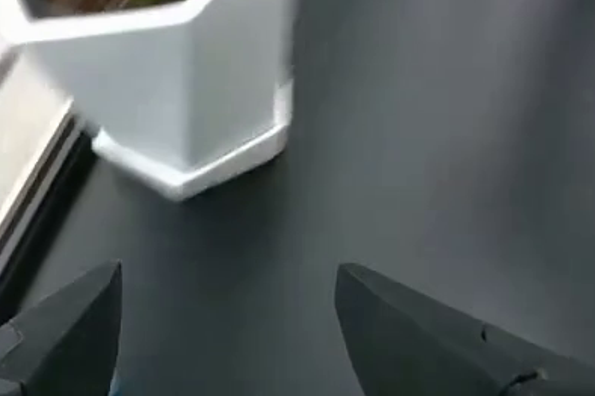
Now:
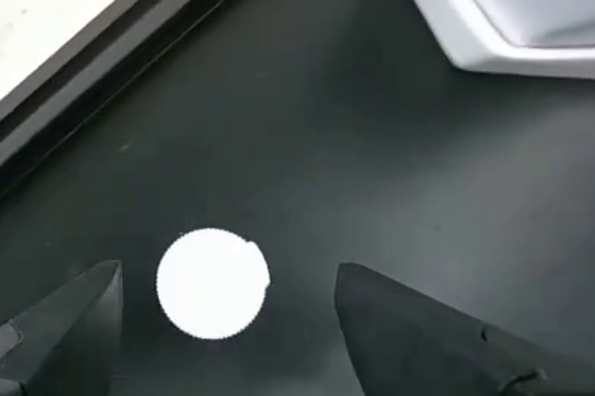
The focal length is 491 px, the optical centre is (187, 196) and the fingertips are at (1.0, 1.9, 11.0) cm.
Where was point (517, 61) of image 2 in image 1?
[195, 178]
